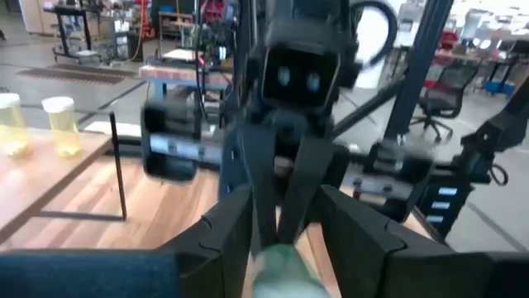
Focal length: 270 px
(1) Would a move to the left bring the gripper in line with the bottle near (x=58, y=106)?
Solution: Yes
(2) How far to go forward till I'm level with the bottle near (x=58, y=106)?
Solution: Approximately 18.4 cm
